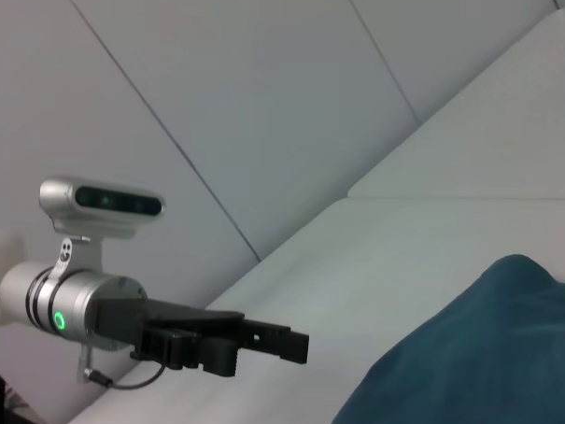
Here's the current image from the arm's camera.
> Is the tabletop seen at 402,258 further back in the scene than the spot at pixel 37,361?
No.
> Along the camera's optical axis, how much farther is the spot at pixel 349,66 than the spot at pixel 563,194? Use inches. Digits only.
16.3
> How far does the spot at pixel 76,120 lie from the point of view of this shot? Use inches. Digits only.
31.1
